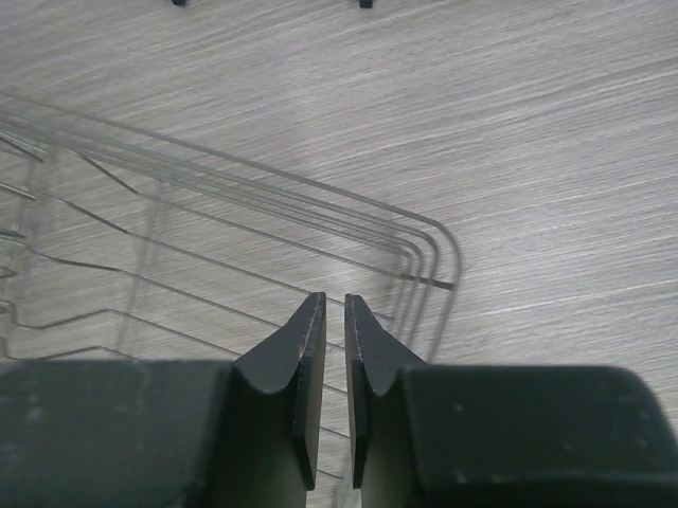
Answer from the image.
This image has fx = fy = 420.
What distance separates the point at column 281, row 21 from the camera (cm)?
Answer: It's about 30.9 cm away.
Order the point at column 158, row 256 and the point at column 305, row 384 by distance to the camera: which is closest?
Answer: It's the point at column 305, row 384.
What's the range from the camera to the point at column 495, row 277 (cm)?
Answer: Roughly 29.4 cm from the viewpoint.
Roughly how far is the point at column 510, row 33 from the point at column 495, row 277 in the actual scene (cm)?
Answer: The distance is about 17.2 cm.
What's the distance to the point at column 620, row 34 from the camera position (cm)?
Answer: Approximately 27.8 cm.
How far off is the point at column 510, row 33 from whoever took this picture (cm)?
Answer: The camera is 28.7 cm from the point at column 510, row 33.
How far off is the point at column 281, row 218 from whoever took this picture (cm)?
Answer: 28.9 cm from the camera.
What's the straight distance from the point at column 620, row 34 over to the point at column 158, row 256 (cm)?
Answer: Just about 37.0 cm.
